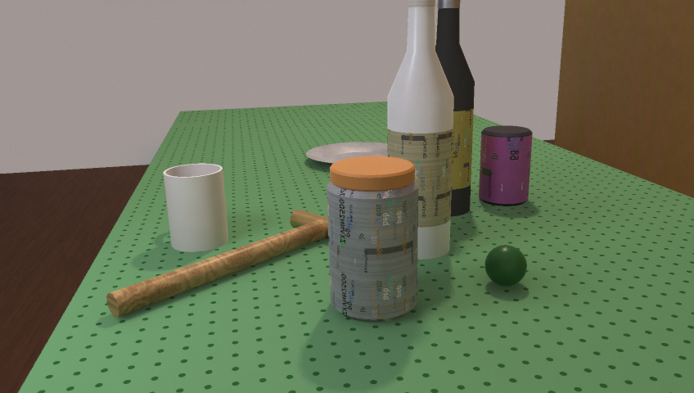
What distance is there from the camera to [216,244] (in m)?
0.753

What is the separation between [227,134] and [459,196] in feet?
2.709

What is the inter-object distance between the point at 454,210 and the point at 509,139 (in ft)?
0.425

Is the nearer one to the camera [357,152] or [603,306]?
[603,306]

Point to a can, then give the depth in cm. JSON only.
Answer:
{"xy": [505, 164], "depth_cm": 87.1}

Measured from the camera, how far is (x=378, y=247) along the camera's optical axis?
1.748 feet

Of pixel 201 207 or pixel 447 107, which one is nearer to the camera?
pixel 447 107

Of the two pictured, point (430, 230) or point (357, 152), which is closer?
point (430, 230)

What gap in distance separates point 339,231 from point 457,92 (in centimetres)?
34.7

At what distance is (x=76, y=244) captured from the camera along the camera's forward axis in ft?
11.061

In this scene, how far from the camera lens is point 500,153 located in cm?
86.9

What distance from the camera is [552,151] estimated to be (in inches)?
49.08

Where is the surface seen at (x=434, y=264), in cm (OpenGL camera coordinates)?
(10.0, -7.9, -68.7)

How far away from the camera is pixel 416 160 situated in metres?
0.670

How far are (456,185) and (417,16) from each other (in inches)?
10.76

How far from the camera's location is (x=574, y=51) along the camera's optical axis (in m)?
5.150

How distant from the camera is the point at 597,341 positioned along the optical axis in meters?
0.518

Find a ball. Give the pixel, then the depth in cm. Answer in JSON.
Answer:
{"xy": [506, 265], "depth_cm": 60.7}

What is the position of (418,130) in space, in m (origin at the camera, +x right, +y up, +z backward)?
(0.079, 0.073, -0.661)
